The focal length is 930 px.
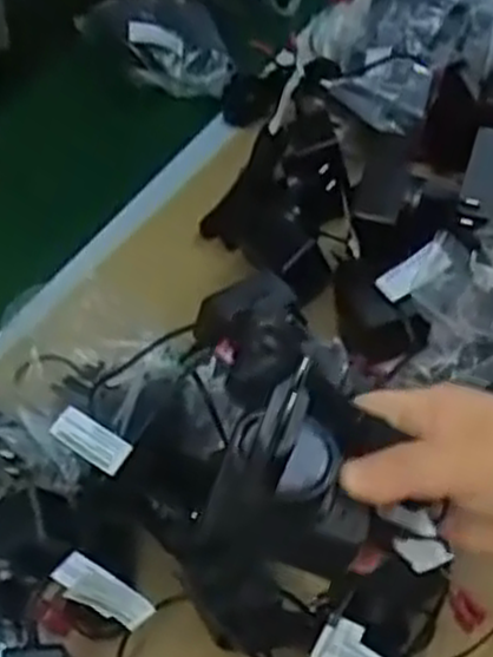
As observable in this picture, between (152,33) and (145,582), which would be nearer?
(145,582)

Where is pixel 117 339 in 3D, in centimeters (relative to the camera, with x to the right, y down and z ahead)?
(-7.8, 0.7, 56.9)

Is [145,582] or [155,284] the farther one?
[155,284]

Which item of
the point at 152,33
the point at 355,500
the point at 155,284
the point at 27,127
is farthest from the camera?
the point at 27,127

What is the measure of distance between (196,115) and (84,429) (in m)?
0.390

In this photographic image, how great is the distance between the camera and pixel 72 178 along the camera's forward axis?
83.8 cm

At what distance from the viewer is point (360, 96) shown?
0.668 metres

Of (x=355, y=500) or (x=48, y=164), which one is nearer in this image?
(x=355, y=500)

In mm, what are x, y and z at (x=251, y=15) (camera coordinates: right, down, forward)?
(5, -258, 808)

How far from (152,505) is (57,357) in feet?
0.474

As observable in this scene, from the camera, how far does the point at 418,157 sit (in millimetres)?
686

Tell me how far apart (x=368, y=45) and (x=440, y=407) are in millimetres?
452

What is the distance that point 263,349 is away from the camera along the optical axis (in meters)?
0.354

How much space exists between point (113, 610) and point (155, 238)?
0.904 feet

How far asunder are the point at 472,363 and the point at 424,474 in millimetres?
194

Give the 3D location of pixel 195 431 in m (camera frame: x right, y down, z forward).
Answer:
(-0.028, 0.056, 0.502)

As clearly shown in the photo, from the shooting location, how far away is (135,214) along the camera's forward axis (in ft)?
2.354

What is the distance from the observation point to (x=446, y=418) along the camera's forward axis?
0.349 m

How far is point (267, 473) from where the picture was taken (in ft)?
1.043

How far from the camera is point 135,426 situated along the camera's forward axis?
48.8 cm

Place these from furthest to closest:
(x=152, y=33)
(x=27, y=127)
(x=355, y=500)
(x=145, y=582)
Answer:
(x=27, y=127), (x=152, y=33), (x=145, y=582), (x=355, y=500)

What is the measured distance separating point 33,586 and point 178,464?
0.330ft

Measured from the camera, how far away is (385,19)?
29.01 inches
